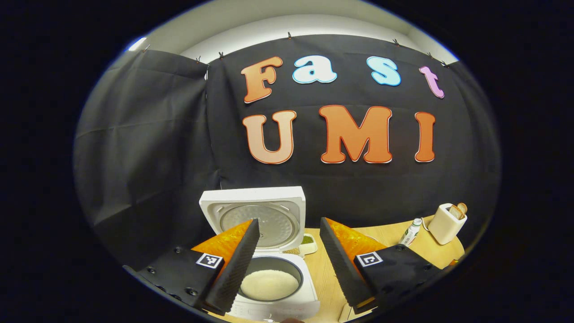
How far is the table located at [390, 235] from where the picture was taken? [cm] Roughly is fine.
49 cm.
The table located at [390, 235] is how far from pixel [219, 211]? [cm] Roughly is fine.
76 cm.
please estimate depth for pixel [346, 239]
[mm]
96 mm.
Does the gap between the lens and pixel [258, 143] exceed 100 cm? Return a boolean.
False
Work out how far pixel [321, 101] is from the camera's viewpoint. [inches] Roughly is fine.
25 in.
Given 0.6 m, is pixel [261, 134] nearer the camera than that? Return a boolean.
False
